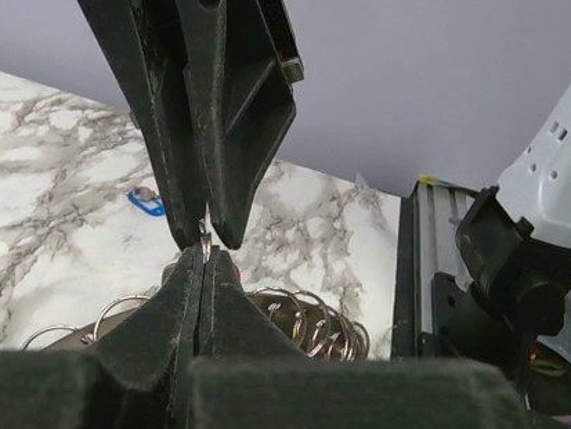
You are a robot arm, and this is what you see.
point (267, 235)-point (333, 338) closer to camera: point (333, 338)
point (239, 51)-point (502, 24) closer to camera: point (239, 51)
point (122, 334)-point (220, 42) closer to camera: point (122, 334)
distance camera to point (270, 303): 0.47 m
